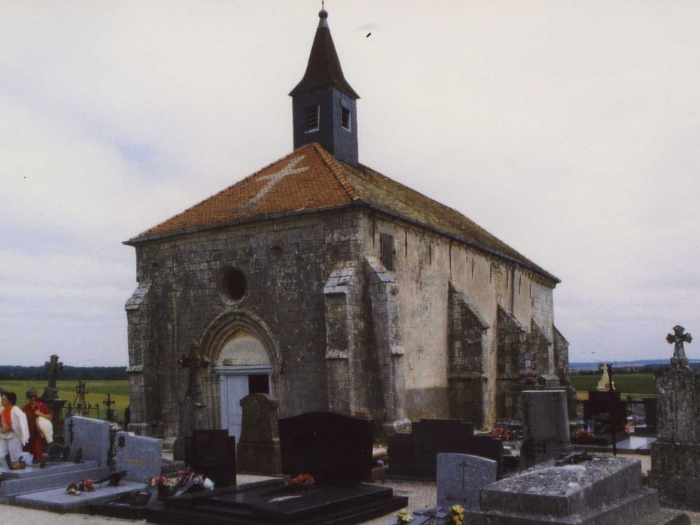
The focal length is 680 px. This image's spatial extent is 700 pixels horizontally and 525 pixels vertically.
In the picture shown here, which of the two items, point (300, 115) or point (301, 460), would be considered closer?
point (301, 460)

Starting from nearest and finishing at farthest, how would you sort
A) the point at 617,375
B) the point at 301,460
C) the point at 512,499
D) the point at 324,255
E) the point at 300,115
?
the point at 512,499 < the point at 301,460 < the point at 324,255 < the point at 300,115 < the point at 617,375

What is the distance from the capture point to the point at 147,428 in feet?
59.5

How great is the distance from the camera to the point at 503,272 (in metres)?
25.7

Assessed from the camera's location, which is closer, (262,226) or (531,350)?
(262,226)

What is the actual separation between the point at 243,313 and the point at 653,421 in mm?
11727

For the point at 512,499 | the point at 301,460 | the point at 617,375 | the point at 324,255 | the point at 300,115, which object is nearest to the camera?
the point at 512,499

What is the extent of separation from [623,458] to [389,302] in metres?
9.11

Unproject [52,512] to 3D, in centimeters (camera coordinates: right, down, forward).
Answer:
(-453, 380, 1031)

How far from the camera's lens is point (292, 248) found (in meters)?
17.0

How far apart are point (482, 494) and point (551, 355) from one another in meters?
22.9

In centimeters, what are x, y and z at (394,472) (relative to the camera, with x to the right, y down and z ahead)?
(84, 398, 1293)

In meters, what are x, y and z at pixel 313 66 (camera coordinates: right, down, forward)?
(-1.21, -6.44, 22.38)

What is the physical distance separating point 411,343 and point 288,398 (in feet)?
11.7

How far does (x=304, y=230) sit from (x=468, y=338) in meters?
6.27

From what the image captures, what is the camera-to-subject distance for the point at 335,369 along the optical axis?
15.4 metres

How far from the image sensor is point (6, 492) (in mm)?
11087

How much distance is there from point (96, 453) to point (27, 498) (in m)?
2.07

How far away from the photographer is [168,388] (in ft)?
61.2

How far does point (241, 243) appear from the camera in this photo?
17.9 metres

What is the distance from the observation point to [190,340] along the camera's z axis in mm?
18504

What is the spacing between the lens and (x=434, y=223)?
20.0m

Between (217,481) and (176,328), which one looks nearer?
(217,481)
